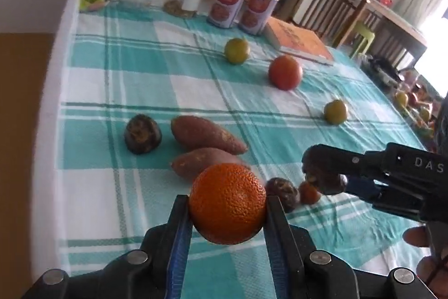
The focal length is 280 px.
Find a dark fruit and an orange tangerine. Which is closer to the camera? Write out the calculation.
Dark fruit: at (142, 133), depth ≈ 29.5 cm
Orange tangerine: at (227, 203), depth ≈ 10.4 cm
Compare the depths: 10.4 < 29.5
Closer to the camera: orange tangerine
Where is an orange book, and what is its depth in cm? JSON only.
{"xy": [298, 40], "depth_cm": 71.4}
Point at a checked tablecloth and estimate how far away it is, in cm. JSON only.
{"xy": [147, 84], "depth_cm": 39.0}
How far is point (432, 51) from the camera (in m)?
2.577
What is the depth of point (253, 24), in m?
0.657
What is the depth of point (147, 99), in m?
0.368
